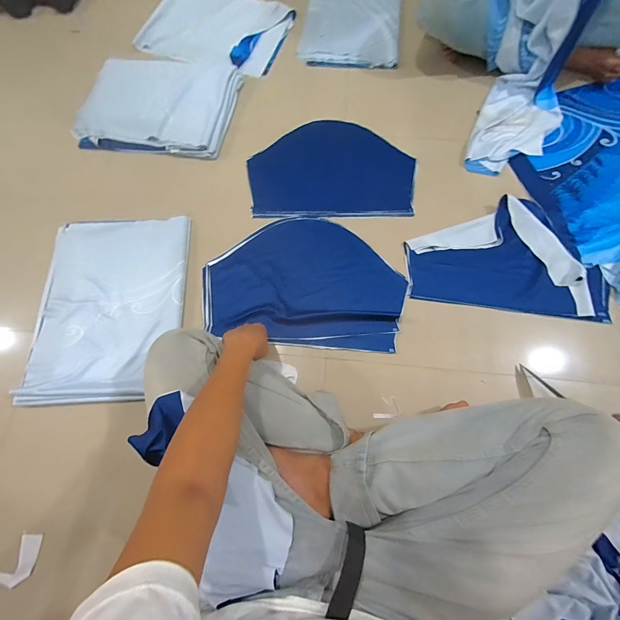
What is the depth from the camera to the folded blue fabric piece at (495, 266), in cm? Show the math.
Opposite edges: (405, 260), (608, 286)
Actual size parallel to the image plane ~ 44.1 cm
Size in the image = sqrt((608 - 405)**2 + (286 - 260)**2) = 205 px
Focal length ~ 320 px
Depth = focal length * actual size / size in the image = 320 * 44.1 / 205 = 68.8 cm
